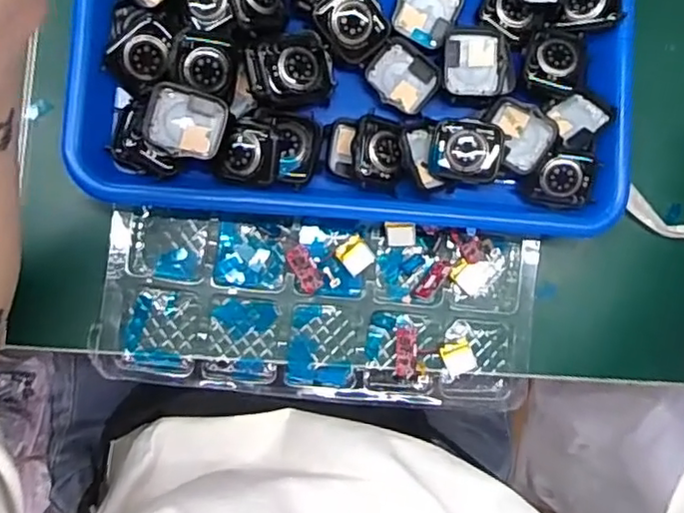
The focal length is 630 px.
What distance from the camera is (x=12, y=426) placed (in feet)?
2.742

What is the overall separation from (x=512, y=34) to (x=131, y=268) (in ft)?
0.894

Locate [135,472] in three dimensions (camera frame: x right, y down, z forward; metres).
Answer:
(-0.154, 0.161, 0.469)

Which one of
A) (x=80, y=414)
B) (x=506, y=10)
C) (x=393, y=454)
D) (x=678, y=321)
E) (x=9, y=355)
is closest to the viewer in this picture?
(x=393, y=454)

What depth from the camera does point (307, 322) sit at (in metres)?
0.390

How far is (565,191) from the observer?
38.2cm

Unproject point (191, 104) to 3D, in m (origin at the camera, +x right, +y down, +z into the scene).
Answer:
(-0.084, -0.085, 0.352)

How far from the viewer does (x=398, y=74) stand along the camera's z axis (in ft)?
1.271

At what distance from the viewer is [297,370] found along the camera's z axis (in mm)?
389

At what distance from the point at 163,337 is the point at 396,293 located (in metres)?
0.146

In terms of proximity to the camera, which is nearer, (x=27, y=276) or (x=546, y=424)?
(x=27, y=276)

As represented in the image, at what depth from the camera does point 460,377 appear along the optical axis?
404mm

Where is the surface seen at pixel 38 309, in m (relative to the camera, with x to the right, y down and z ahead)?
(-0.202, 0.036, 0.419)

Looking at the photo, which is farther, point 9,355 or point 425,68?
point 9,355

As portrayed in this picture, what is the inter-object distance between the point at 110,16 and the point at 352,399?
0.859 feet

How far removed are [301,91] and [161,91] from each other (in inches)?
3.01

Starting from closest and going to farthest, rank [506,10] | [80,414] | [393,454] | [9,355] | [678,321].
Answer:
[393,454]
[506,10]
[678,321]
[80,414]
[9,355]

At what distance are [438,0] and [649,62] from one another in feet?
0.562

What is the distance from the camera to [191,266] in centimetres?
38.4

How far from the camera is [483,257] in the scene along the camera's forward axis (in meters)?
0.402

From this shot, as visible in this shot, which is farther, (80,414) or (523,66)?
(80,414)

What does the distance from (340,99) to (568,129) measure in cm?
14.0

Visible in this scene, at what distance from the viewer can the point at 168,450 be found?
1.561ft
